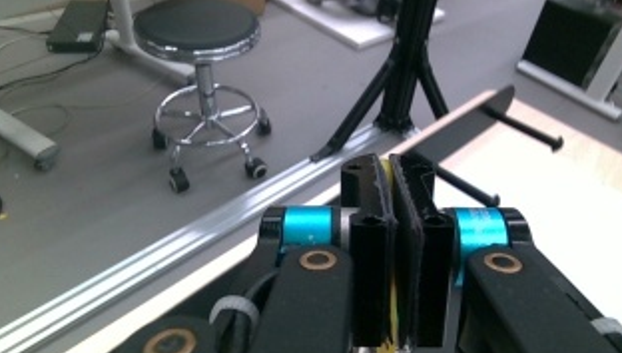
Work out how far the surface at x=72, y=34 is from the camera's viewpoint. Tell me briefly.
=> In this image, the depth of the surface at x=72, y=34 is roughly 6.3 ft.
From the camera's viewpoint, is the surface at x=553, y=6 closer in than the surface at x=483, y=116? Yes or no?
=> No
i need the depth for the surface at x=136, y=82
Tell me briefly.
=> The surface at x=136, y=82 sits 5.7 ft from the camera.
